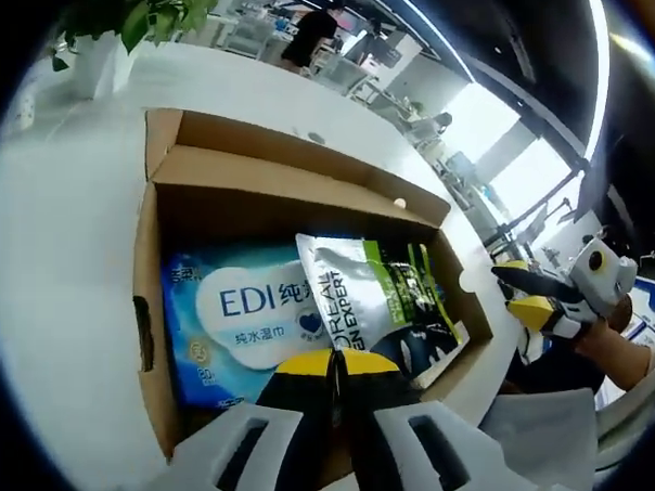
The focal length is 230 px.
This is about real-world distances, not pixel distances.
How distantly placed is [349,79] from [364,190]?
223.3 cm

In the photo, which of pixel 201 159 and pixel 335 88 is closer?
pixel 201 159

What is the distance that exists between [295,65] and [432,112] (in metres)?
4.201

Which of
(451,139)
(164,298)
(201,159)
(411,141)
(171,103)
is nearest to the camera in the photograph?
(164,298)

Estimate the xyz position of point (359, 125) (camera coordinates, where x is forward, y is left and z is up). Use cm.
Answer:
(69.0, -10.3, 40.5)

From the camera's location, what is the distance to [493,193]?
3.687m

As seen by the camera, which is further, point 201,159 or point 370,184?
point 370,184

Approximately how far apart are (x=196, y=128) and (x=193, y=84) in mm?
280

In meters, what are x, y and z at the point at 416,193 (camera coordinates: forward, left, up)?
(0.301, -0.126, 0.074)

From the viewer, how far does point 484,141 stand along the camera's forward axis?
3830 mm

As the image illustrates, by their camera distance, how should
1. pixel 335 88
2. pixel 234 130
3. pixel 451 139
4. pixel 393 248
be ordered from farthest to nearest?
pixel 451 139, pixel 335 88, pixel 234 130, pixel 393 248

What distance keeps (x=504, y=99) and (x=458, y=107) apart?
4.154 ft

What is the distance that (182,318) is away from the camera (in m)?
0.114

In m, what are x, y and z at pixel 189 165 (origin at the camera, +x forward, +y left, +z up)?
(0.135, 0.100, 0.057)

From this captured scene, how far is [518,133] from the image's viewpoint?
317.8 centimetres

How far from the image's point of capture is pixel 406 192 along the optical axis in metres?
0.313

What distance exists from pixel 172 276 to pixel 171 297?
14 millimetres

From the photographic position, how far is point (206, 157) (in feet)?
0.578

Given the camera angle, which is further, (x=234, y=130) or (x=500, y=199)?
(x=500, y=199)

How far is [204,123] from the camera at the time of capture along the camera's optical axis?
199 millimetres

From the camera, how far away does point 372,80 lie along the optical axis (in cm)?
302.6

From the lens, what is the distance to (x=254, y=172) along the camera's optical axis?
17.7 centimetres

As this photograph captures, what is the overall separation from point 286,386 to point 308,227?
0.118 m
